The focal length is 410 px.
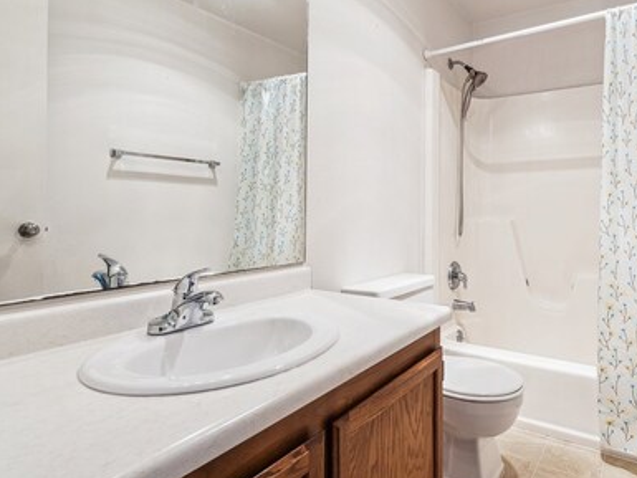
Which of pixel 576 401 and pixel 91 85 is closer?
pixel 91 85

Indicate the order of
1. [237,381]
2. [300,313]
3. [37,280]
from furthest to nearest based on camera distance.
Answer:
1. [300,313]
2. [37,280]
3. [237,381]

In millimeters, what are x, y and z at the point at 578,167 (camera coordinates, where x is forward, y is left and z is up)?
(2204, -1571, 428)

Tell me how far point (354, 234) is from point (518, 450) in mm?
1219

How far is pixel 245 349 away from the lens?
114 centimetres

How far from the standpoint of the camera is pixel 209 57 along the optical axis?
125 cm

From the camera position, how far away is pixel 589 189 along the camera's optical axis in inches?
85.6

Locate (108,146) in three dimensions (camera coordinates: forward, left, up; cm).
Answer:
(108, 48, 23)

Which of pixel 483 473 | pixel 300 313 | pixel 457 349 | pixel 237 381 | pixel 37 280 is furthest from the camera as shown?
pixel 457 349

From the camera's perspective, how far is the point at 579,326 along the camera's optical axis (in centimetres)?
222

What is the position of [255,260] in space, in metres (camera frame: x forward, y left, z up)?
(1.39, 0.18, -0.07)

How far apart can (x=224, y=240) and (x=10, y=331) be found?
1.70 ft

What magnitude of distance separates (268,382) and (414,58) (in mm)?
1922

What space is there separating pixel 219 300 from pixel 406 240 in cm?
123

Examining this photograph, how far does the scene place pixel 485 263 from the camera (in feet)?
8.52

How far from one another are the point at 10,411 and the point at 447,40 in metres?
2.55

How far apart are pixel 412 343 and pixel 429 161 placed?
1.36 meters

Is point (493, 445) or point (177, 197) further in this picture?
point (493, 445)

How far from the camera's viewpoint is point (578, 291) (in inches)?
88.1

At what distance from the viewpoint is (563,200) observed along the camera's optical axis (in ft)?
7.49

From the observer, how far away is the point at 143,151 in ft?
3.73

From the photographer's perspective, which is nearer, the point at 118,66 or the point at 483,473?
the point at 118,66

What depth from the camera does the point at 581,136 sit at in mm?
2182
